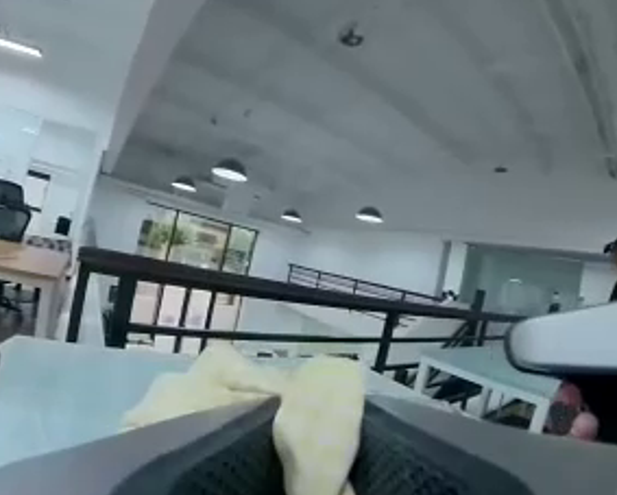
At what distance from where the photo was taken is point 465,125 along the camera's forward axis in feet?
14.245

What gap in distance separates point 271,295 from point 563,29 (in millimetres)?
2985

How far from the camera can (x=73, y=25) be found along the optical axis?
11.040 ft

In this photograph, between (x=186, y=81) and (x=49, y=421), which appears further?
(x=186, y=81)

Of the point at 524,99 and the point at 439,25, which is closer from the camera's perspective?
the point at 439,25

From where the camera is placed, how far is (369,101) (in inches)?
171.87

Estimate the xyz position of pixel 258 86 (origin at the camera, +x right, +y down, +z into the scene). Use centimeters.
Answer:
(-74.4, -238.6, 452.6)

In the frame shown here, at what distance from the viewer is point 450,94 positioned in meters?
3.737

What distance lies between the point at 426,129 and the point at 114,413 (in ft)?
17.227

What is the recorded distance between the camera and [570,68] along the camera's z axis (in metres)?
2.309

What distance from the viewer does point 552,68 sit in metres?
2.654

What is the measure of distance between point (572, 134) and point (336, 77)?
3.345 metres

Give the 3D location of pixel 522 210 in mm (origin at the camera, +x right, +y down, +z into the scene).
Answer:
(3626, -619, 4971)

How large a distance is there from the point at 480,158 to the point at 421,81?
7.750 ft

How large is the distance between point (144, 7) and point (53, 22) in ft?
5.417

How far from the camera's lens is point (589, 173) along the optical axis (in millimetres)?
4238

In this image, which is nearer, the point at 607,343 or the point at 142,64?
the point at 607,343

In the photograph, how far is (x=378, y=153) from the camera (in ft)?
19.885

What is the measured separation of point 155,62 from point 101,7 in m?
2.649

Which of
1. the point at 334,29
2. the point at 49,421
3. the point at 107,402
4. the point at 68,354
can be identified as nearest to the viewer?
the point at 49,421

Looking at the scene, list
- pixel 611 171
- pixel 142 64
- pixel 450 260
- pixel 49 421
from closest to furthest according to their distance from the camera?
pixel 49 421
pixel 142 64
pixel 611 171
pixel 450 260

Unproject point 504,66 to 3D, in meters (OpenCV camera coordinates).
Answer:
(2.076, -1.913, 2.895)

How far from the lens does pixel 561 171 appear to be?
4.563 metres
